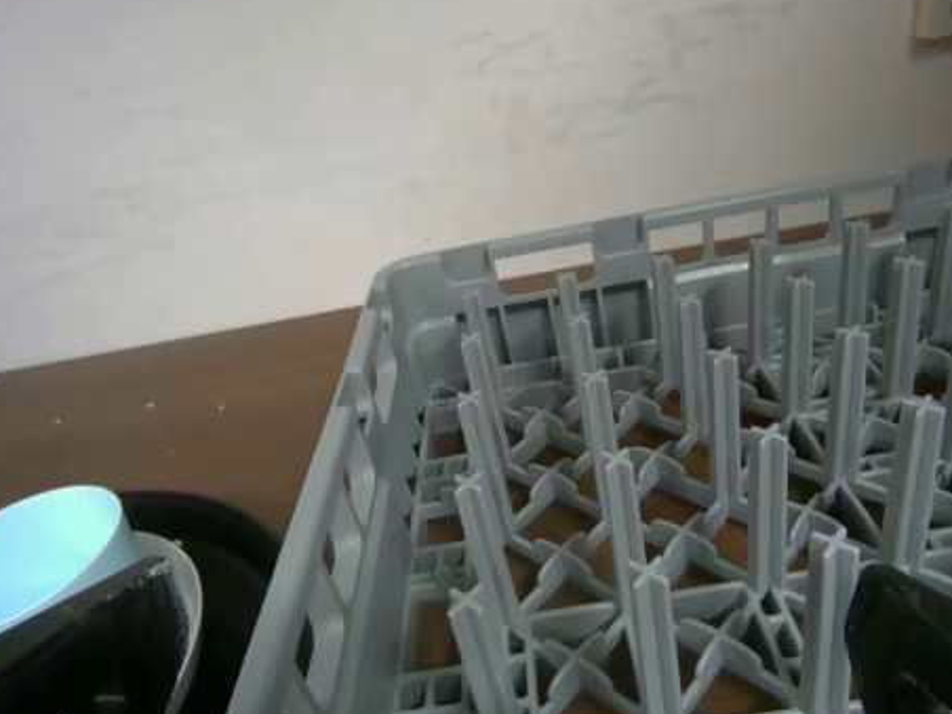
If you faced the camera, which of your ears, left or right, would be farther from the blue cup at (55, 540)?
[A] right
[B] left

B

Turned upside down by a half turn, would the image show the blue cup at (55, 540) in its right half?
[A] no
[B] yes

B

